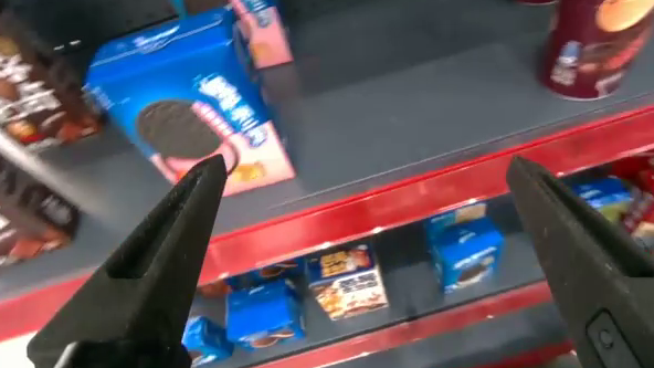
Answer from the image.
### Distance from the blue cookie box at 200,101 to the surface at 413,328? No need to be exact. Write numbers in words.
Fifty-four centimetres

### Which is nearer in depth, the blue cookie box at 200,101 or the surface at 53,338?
The surface at 53,338

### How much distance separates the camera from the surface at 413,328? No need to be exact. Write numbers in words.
Sixty-two centimetres

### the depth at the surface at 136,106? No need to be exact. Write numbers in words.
Twenty-four centimetres

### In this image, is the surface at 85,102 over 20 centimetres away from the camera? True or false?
True

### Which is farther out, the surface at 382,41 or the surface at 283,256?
The surface at 382,41

